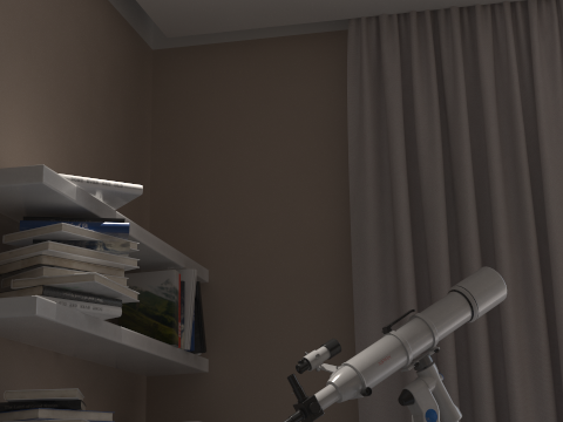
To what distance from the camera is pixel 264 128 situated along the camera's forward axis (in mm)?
3971

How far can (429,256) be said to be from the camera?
140 inches

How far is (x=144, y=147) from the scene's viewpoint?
3999 mm

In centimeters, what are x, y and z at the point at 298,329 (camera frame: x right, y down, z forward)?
(6, 43, 374)

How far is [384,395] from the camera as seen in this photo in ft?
11.5

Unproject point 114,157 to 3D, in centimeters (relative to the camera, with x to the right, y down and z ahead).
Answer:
(-58, -19, 370)

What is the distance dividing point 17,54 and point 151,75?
1.12 m

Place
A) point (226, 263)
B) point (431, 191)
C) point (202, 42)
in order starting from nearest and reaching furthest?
point (431, 191) < point (226, 263) < point (202, 42)

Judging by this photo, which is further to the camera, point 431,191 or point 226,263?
point 226,263

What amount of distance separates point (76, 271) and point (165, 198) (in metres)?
1.22

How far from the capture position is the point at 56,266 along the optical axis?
2.75m

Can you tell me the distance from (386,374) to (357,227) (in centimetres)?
97

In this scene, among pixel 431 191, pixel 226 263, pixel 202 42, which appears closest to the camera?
pixel 431 191

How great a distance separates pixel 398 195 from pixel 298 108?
1.94 feet

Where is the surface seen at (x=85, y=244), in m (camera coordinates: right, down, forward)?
(-0.51, 0.09, 2.79)

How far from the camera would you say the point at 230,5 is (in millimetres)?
3791

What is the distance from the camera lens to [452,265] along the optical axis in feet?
11.8

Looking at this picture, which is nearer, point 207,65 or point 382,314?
point 382,314

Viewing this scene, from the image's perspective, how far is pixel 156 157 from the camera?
405 centimetres

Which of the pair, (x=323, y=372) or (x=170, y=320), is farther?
(x=323, y=372)

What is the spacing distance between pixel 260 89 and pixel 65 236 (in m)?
1.45

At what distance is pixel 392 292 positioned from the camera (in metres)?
3.61

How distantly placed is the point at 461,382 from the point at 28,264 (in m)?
1.51
